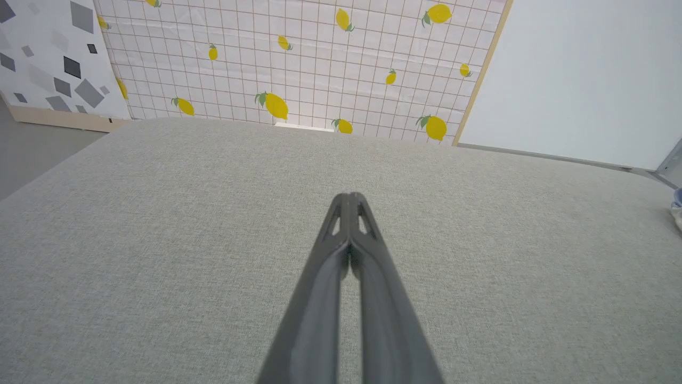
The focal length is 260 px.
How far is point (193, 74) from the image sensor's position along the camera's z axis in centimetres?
88.8

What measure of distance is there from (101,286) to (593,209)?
1.816ft

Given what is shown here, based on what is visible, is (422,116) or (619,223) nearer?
(619,223)

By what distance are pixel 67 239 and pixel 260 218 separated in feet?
0.556

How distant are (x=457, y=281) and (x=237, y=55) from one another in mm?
915

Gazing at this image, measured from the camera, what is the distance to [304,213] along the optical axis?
269 millimetres

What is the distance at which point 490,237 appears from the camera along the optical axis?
27.0 cm

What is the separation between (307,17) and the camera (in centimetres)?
77.8

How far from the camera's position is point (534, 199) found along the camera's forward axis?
0.345 m

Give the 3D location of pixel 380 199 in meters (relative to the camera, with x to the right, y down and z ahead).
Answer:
(0.046, 0.020, 0.301)

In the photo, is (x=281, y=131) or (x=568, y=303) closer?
(x=568, y=303)

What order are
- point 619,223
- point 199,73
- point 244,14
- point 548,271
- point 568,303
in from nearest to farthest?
point 568,303, point 548,271, point 619,223, point 244,14, point 199,73

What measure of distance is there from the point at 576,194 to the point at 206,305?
48.8cm

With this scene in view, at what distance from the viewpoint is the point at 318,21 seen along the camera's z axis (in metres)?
0.783

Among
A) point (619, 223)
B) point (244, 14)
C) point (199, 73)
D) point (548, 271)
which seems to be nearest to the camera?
point (548, 271)

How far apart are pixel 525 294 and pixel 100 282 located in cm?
35.1

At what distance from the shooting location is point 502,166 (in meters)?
0.421

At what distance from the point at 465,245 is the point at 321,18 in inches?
30.87

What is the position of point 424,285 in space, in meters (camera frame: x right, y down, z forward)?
(0.071, 0.088, 0.218)

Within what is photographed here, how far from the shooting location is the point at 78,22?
2.581 ft

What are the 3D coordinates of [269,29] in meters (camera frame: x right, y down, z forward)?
(-0.219, -0.475, 0.800)

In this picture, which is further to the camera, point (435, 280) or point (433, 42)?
point (433, 42)

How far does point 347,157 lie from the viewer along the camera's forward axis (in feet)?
1.241
